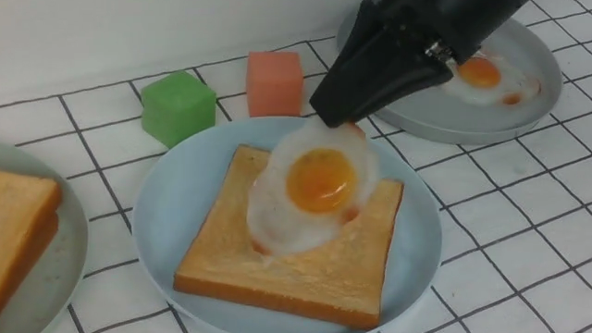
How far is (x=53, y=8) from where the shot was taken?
0.57 m

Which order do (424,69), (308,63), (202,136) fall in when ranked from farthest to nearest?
(308,63)
(202,136)
(424,69)

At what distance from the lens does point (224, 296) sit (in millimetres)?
473

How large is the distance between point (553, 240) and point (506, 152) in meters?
0.09

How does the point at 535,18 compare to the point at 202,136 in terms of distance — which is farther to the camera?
the point at 535,18

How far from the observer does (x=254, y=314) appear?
1.552 feet

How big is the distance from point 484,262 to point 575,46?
0.28m

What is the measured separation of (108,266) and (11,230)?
0.06 metres

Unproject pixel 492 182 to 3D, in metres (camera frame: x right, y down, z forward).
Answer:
(0.141, 0.012, 0.588)

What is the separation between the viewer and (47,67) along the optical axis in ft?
1.95

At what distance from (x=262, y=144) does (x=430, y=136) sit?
0.13 meters

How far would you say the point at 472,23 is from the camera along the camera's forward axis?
16.55 inches

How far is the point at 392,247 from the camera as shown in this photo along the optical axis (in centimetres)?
51.8

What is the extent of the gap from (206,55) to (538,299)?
12.18 inches

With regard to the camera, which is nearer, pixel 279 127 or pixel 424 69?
pixel 424 69

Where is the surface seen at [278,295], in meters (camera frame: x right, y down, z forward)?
(-0.009, 0.070, 0.462)

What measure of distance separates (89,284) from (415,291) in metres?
0.18

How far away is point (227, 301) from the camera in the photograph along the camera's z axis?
18.76 inches

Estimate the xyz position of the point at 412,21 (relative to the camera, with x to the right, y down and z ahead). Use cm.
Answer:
(5.9, -7.4, 42.2)

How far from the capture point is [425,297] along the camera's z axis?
505mm

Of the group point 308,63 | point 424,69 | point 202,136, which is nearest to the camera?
point 424,69

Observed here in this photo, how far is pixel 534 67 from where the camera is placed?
0.66 metres

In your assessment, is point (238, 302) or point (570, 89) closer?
point (238, 302)
